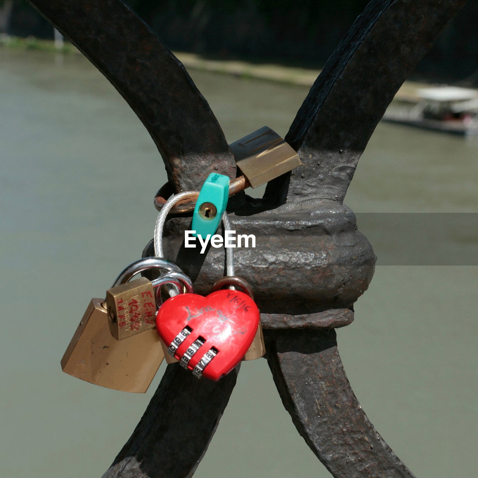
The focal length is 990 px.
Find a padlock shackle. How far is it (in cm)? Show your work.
Location: (145, 266)
Edges: (111, 286), (172, 262)
Size in the image = sqrt((172 - 111)**2 + (286 - 262)**2) = 66 px
True size ~ 2.8 cm
Depth = focal length * true size / size in the image = 990 * 2.8 / 66 = 42.0 cm
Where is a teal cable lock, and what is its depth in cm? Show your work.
Location: (210, 205)
Edges: (201, 237), (220, 174)
Size in the image = sqrt((220 - 201)**2 + (237 - 174)**2) = 66 px
True size ~ 2.8 cm
Depth = focal length * true size / size in the image = 990 * 2.8 / 66 = 42.0 cm
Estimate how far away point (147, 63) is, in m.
0.421
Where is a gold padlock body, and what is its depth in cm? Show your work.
Location: (249, 355)
Edges: (164, 354), (264, 345)
Size in the image = sqrt((264 - 164)**2 + (354 - 345)**2) = 100 px
True size ~ 4.5 cm
Depth = focal length * true size / size in the image = 990 * 4.5 / 100 = 44.5 cm
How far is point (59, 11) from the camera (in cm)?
40.9
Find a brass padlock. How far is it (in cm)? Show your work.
Location: (250, 162)
Edges: (155, 208), (290, 146)
Size in the image = sqrt((290 - 155)**2 + (208 - 146)**2) = 149 px
True size ~ 6.7 cm
Depth = focal length * true size / size in the image = 990 * 6.7 / 149 = 44.5 cm
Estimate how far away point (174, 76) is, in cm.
42.4
